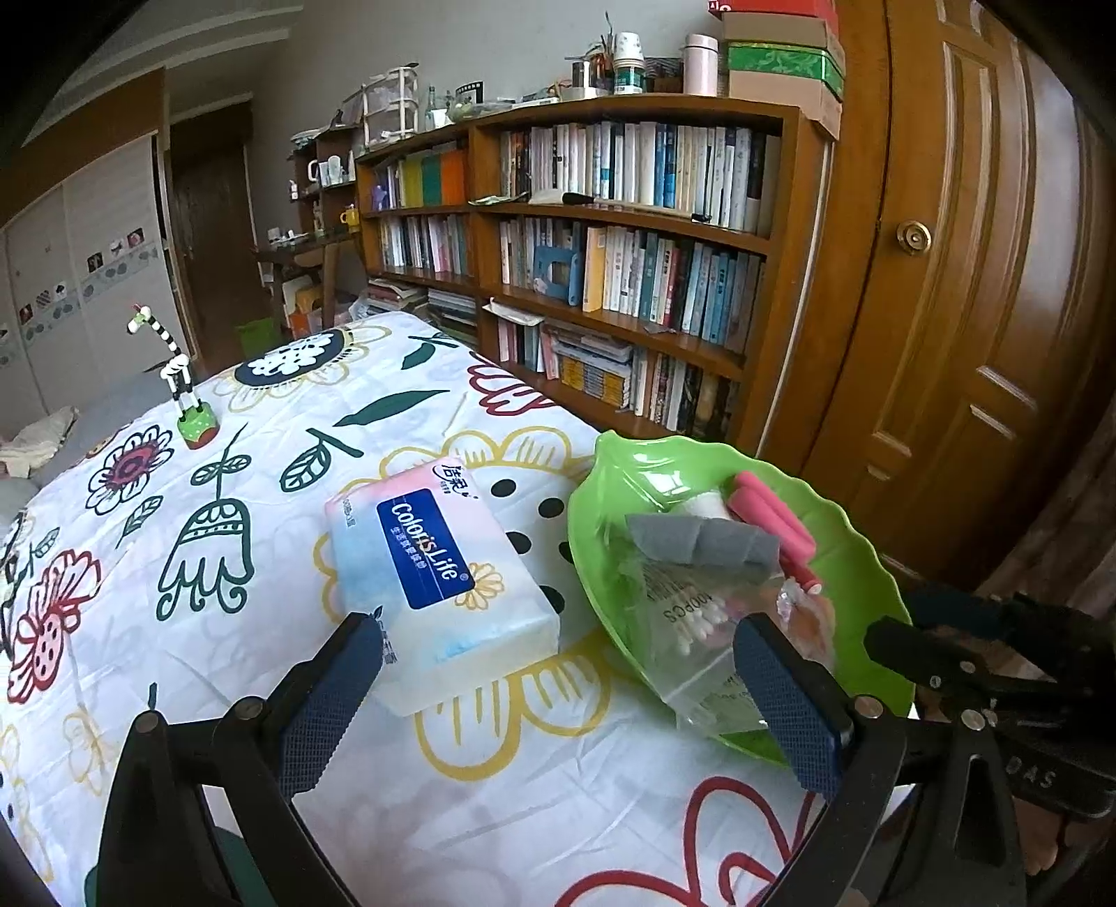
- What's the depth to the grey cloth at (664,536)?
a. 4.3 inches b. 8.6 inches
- b
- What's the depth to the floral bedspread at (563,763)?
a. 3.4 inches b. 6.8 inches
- b
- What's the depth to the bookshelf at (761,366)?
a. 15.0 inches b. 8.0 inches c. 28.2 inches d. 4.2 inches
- c
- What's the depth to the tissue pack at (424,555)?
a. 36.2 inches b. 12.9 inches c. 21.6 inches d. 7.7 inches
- d
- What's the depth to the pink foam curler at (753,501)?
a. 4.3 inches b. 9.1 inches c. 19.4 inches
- b
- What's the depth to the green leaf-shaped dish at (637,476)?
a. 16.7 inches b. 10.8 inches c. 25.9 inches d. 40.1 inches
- b
